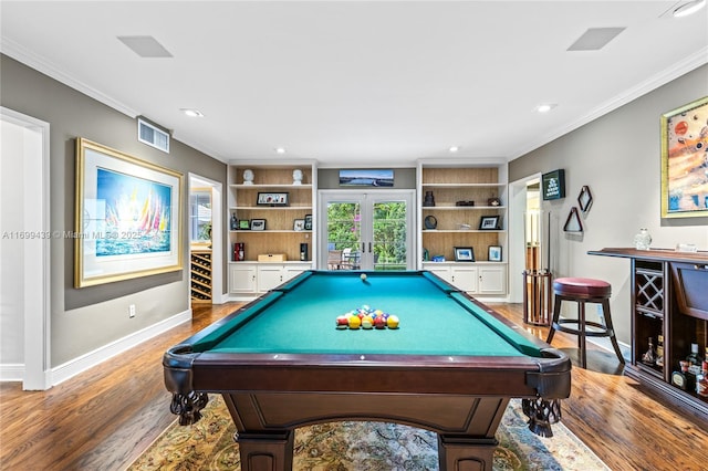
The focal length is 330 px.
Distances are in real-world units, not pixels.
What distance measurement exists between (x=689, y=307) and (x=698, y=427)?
71 centimetres

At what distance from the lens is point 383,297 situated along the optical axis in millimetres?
2264

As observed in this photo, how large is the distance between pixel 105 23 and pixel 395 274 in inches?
113

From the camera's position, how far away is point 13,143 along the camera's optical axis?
107 inches

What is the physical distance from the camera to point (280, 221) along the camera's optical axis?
6.03 m

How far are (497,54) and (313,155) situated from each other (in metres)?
3.46

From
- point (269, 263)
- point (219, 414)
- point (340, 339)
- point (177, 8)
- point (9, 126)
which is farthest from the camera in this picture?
point (269, 263)

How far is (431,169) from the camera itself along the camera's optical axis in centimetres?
595

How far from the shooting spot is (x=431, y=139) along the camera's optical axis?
14.6ft

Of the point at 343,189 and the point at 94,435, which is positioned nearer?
the point at 94,435

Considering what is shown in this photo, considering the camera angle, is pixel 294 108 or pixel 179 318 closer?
pixel 294 108

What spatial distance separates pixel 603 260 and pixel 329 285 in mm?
2780

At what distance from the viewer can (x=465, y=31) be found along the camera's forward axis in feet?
6.70

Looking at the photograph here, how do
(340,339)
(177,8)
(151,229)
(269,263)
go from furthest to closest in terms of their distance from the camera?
(269,263) > (151,229) > (177,8) > (340,339)

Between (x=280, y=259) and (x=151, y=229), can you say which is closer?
(x=151, y=229)

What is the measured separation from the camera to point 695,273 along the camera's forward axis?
212 centimetres

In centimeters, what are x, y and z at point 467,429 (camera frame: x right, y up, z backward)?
(42, -72, -122)

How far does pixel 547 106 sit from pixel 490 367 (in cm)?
321

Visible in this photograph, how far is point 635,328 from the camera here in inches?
102

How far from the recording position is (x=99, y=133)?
300cm

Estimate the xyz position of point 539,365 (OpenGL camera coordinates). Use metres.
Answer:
(0.58, -0.41, -1.03)

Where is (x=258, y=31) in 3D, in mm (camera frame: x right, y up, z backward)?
(-595, 1268, -2047)

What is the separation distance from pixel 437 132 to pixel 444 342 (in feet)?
11.1
